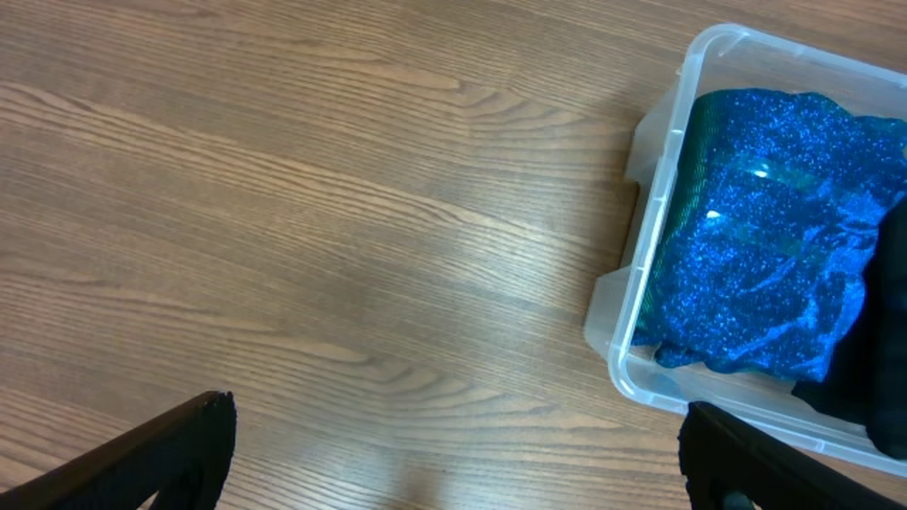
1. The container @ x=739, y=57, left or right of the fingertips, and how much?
For the container @ x=739, y=57: 21 cm right.
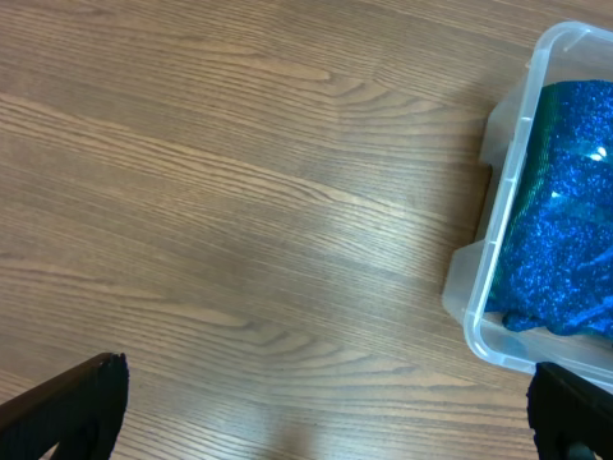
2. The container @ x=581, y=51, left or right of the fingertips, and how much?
For the container @ x=581, y=51: 21 cm right.
